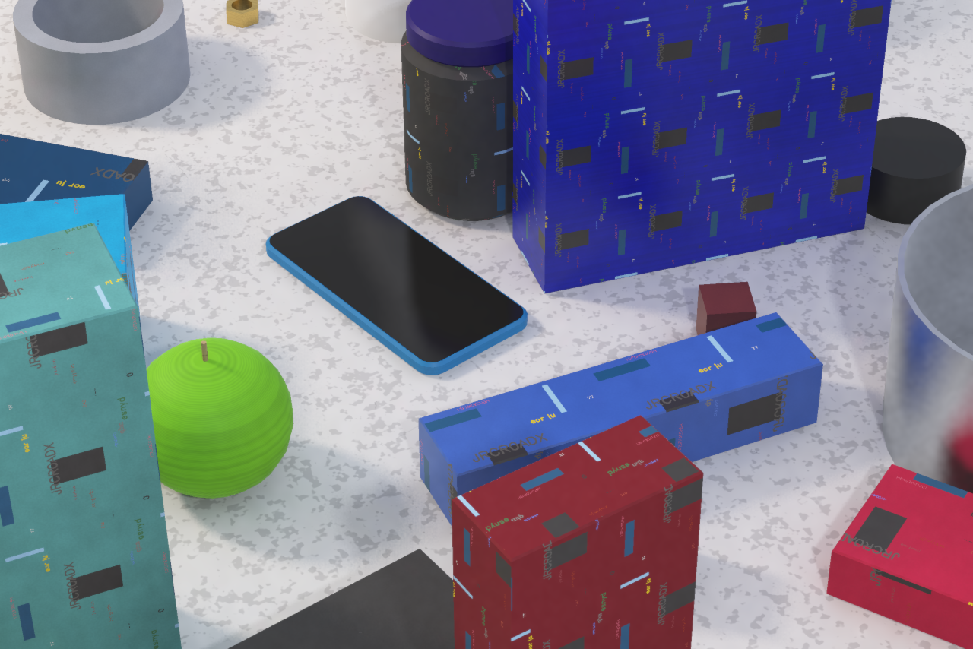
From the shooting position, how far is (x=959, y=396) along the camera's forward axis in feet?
3.344

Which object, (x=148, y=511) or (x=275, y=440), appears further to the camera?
(x=275, y=440)

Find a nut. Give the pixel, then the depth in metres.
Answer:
(242, 13), 1.401 metres

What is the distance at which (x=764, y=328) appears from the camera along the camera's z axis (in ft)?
3.647

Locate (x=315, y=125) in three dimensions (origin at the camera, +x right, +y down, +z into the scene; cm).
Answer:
(-9.9, -11.5, 132.3)

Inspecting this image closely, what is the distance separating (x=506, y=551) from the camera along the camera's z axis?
78.7 cm

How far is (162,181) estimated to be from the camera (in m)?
1.279

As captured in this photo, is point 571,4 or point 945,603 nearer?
point 945,603

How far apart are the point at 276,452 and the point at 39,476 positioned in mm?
185

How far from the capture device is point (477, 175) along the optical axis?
122.2 cm

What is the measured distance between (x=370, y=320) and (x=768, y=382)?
212 mm

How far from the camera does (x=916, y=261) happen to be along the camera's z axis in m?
1.097

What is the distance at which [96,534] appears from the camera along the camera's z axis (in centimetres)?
91.4

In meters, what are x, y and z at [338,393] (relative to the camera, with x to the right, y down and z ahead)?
(-0.073, 0.034, 1.135)

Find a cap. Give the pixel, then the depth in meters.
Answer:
(913, 167), 1.232 meters

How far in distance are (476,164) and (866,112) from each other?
20.6 cm

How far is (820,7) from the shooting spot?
44.87 inches

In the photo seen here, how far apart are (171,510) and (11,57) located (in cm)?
42.3

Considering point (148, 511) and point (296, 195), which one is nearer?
point (148, 511)
